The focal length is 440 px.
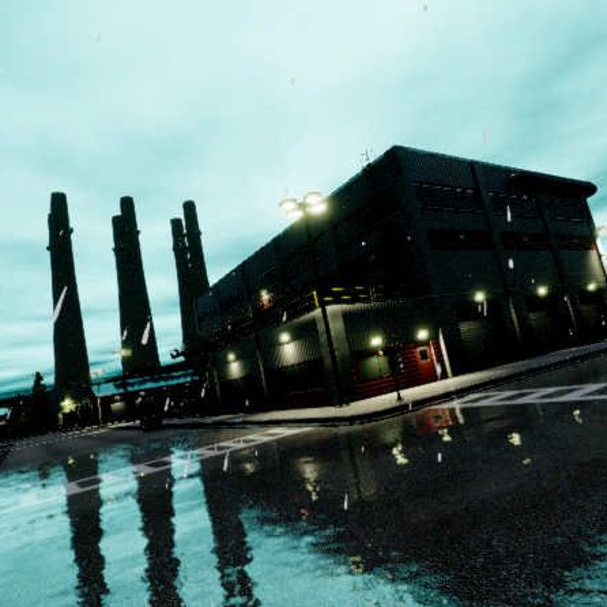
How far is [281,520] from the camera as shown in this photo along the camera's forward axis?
623 cm

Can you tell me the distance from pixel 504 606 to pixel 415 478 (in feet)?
12.6

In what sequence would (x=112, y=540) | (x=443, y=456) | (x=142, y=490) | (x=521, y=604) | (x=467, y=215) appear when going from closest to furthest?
(x=521, y=604)
(x=112, y=540)
(x=443, y=456)
(x=142, y=490)
(x=467, y=215)

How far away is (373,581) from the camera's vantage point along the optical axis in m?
3.97

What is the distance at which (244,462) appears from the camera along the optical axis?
1179cm

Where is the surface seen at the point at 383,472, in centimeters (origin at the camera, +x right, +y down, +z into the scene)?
(142, 301, 776)

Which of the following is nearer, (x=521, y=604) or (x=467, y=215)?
(x=521, y=604)

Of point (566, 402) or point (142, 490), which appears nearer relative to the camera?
point (142, 490)

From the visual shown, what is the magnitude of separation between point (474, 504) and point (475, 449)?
2.97 meters

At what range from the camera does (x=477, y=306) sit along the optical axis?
29.1 m

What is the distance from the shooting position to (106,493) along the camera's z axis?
1111 centimetres

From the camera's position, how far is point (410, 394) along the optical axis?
65.0 ft

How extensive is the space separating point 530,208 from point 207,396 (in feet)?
101

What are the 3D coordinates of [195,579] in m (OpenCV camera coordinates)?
(-1.17, 3.00, 4.80)

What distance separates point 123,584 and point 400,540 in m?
3.19

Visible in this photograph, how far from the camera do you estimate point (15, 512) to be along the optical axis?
10935mm

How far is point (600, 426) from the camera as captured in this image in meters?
8.02

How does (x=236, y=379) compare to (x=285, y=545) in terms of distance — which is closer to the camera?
(x=285, y=545)

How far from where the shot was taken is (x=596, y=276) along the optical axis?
38.7 meters

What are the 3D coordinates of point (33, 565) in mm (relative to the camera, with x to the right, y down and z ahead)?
(-3898, 3793, 6407)

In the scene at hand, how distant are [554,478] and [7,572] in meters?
7.70

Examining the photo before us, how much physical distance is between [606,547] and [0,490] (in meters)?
18.7

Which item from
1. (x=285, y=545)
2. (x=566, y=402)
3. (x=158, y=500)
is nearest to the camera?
(x=285, y=545)
